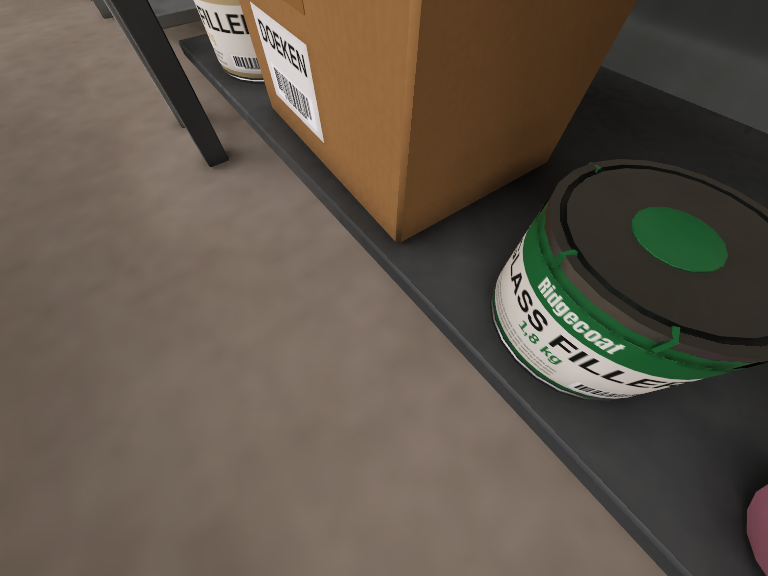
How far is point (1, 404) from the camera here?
0.43 m

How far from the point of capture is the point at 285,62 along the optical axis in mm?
303

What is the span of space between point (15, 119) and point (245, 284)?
3.131ft

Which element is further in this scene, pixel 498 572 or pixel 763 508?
pixel 498 572

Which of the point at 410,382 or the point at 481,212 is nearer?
the point at 481,212

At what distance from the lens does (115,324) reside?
0.49m

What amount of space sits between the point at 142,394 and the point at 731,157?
894mm

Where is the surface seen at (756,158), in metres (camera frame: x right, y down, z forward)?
(0.492, -0.171, 0.378)

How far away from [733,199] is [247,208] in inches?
27.80

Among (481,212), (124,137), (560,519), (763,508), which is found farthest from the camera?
(124,137)

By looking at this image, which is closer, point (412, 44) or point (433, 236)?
point (412, 44)

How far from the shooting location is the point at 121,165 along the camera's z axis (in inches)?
28.00

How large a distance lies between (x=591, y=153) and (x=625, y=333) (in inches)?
13.62

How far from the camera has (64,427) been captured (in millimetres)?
413

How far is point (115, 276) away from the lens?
0.55m

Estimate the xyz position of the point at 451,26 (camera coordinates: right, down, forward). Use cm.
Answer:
(3.7, -14.5, 15.9)

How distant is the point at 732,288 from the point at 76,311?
80.8 cm

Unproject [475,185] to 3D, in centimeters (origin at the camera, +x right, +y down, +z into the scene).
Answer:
(9.6, -10.8, 30.2)

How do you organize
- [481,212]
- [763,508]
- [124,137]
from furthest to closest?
[124,137], [481,212], [763,508]

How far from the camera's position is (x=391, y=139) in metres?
0.21

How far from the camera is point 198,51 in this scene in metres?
0.53

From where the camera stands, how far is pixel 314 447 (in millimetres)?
402

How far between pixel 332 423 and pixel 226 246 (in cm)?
40.9
